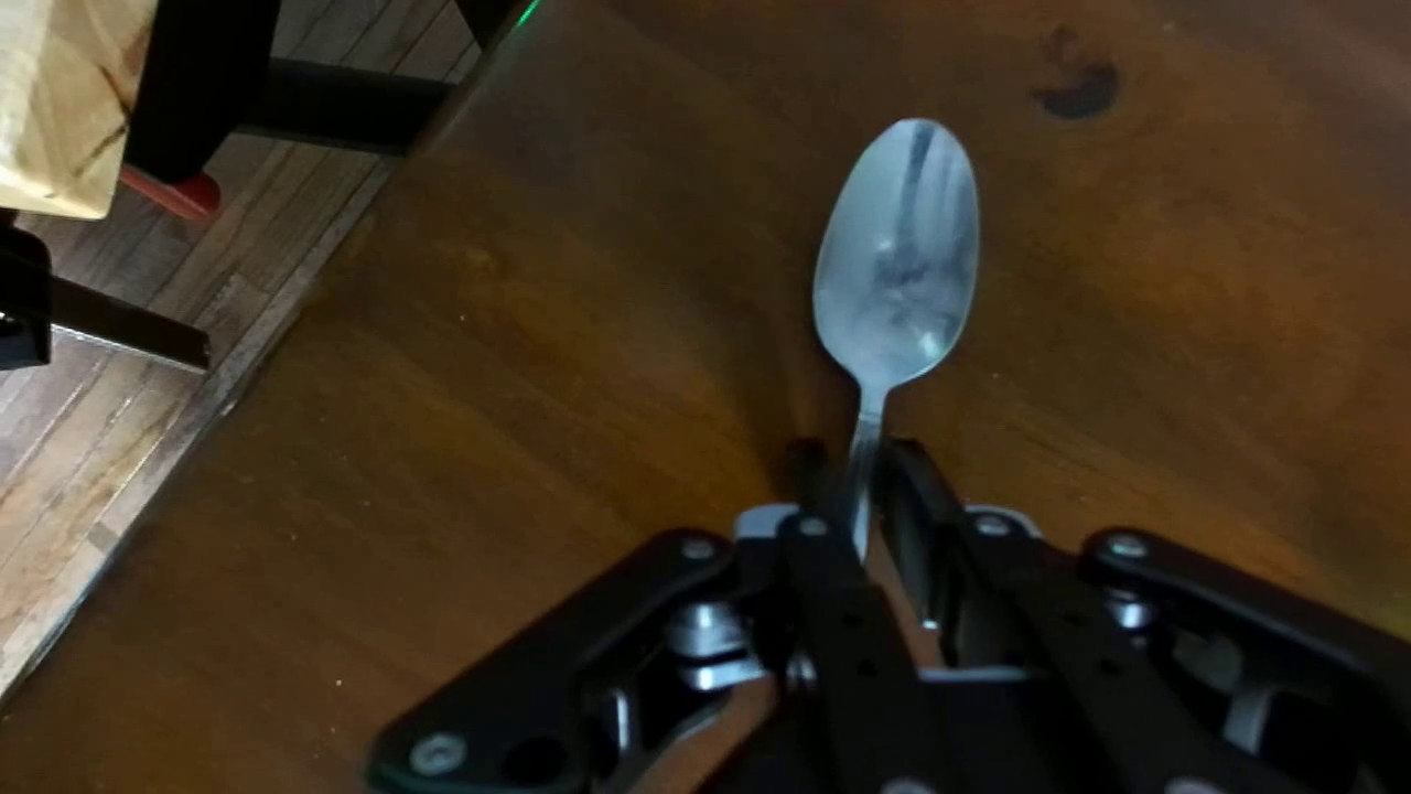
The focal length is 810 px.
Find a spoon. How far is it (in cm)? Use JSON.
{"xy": [898, 255], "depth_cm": 16.7}
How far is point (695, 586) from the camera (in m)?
0.114
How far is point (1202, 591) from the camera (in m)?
0.109
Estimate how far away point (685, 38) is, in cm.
18.7
